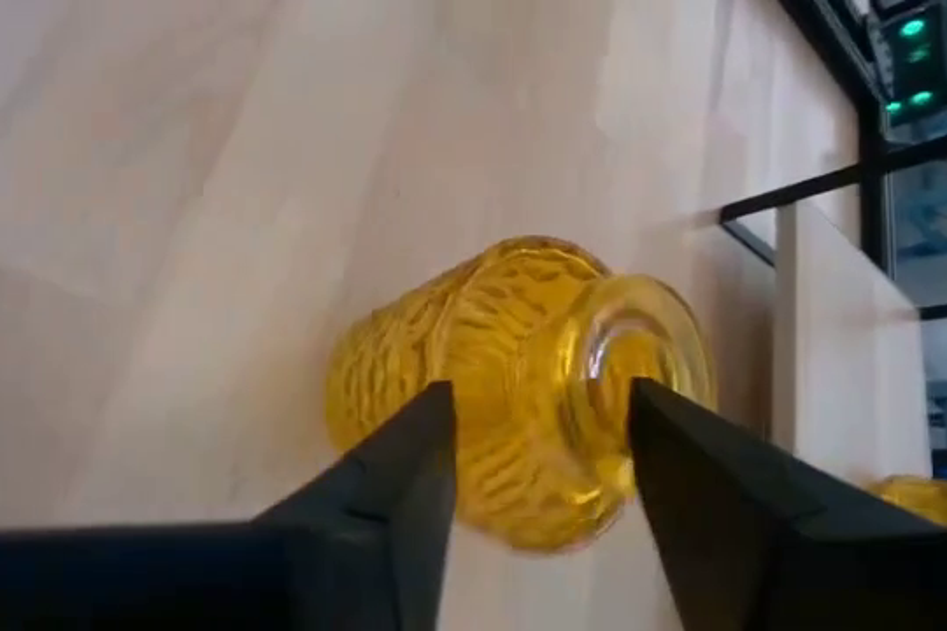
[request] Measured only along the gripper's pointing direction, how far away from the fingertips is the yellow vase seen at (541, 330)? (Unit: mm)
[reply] approximately 7 mm
